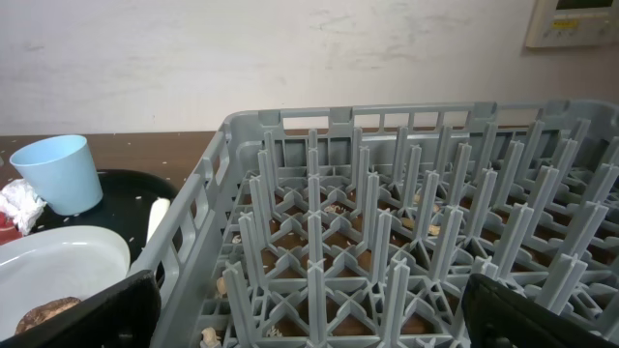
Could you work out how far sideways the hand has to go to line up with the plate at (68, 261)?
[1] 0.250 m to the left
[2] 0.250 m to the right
[1] 0.250 m to the left
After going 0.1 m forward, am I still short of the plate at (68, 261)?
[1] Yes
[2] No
[1] Yes
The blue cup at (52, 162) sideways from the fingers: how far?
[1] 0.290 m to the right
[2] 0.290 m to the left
[2] 0.290 m to the left
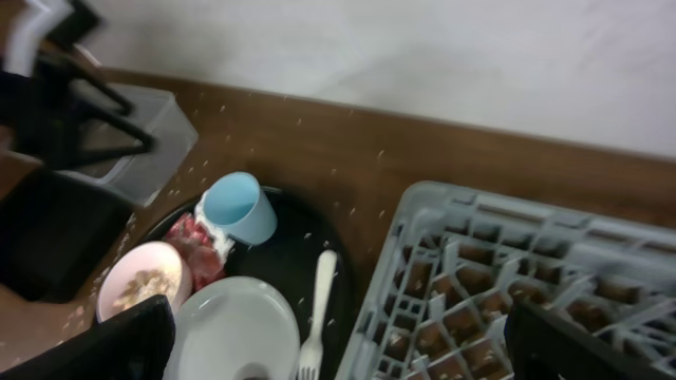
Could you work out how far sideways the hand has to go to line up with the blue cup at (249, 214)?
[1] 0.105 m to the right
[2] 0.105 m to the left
[2] 0.105 m to the left
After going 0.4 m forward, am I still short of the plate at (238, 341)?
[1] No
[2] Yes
[1] No
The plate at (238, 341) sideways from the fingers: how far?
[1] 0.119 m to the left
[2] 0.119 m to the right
[1] 0.119 m to the left
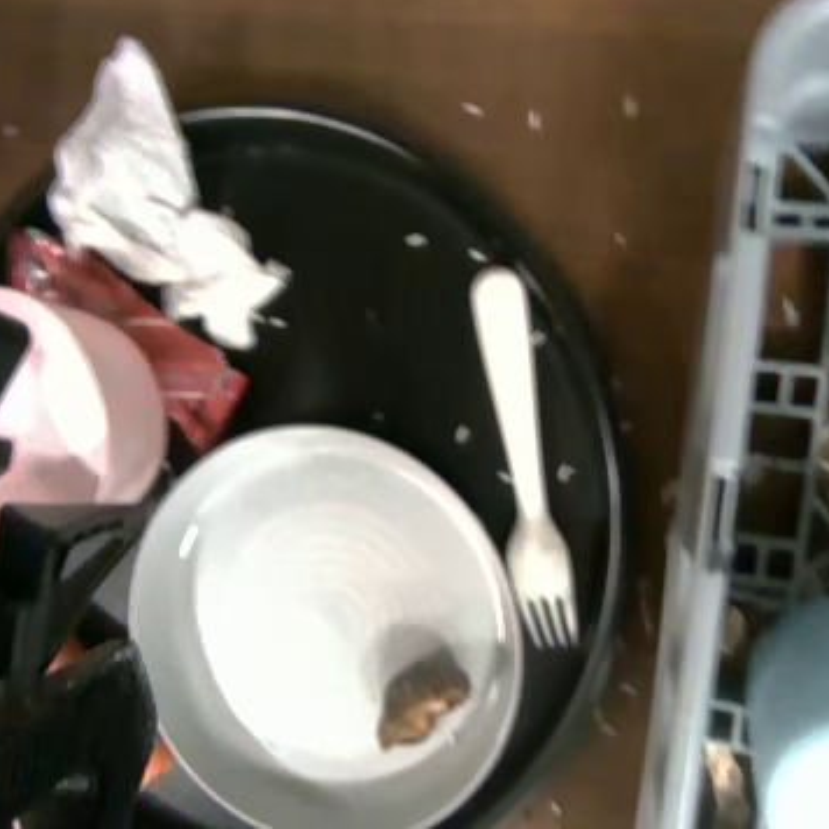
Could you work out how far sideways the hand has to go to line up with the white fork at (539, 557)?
0.011 m to the right
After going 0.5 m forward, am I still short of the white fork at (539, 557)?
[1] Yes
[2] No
[2] No
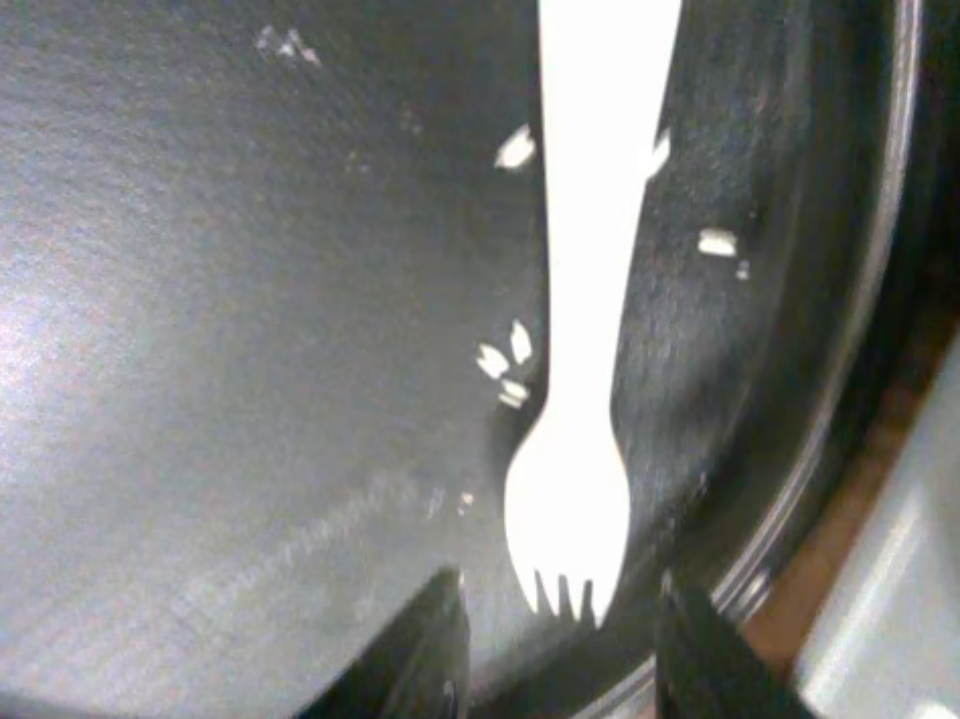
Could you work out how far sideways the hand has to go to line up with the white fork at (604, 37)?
0.008 m to the right
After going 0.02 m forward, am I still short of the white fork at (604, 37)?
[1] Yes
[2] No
[1] Yes
